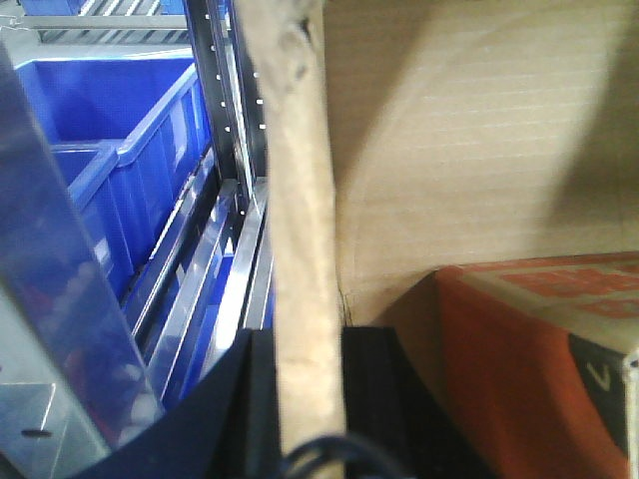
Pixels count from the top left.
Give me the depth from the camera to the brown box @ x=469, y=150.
Around 242 millimetres
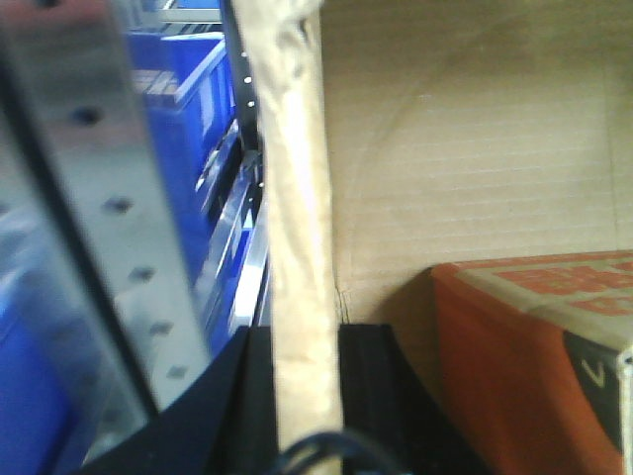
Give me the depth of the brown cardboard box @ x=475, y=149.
Around 246 millimetres
